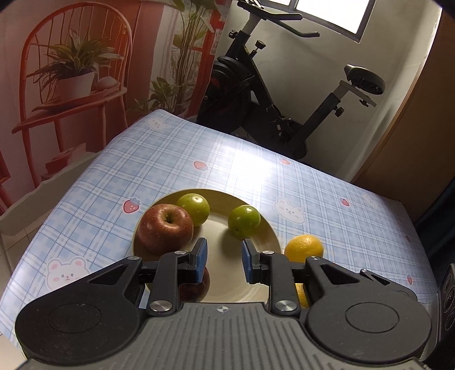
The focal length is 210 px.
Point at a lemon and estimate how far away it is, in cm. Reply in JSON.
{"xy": [301, 247], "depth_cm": 26.3}
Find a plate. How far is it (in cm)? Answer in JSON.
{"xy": [229, 287], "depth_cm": 24.5}
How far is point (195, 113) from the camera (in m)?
1.161
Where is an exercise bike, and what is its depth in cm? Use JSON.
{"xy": [226, 109], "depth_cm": 116.7}
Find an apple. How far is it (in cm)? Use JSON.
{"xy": [165, 229], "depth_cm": 21.5}
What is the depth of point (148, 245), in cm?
21.2
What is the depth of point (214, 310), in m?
0.059
